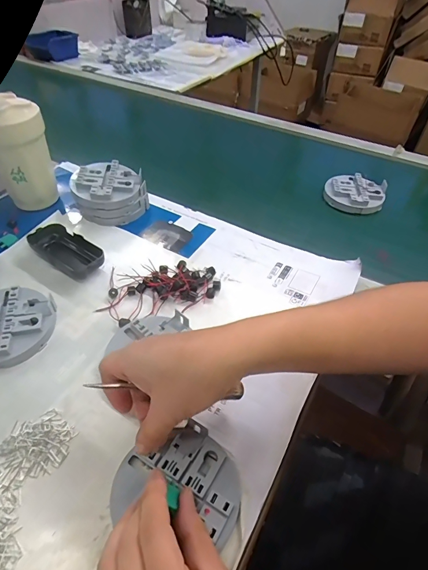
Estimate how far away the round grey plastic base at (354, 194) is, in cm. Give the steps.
Edges: (323, 189), (385, 198)
Physical size ≈ 11.1 cm
Size in the image = √((385 - 323)² + (198 - 189)²) = 63 px
Focal length ≈ 350 px
Depth = focal length · physical size / size in the image = 350 · 11.1 / 63 = 61.7 cm
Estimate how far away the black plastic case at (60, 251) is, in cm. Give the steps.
Edges: (35, 230), (96, 270)
Physical size ≈ 9.9 cm
Size in the image = √((96 - 35)² + (270 - 230)²) = 73 px
Depth = focal length · physical size / size in the image = 350 · 9.9 / 73 = 47.5 cm
